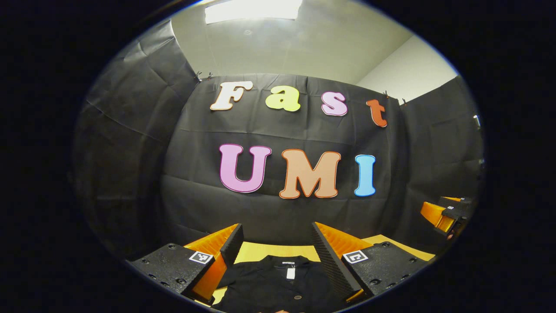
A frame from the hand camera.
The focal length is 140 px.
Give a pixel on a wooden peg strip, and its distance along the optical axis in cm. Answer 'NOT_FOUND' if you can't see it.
NOT_FOUND
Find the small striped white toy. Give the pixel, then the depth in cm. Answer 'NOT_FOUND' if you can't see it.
NOT_FOUND
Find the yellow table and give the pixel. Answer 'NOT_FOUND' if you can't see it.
(269, 251)
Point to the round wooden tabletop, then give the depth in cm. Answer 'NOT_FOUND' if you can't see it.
NOT_FOUND
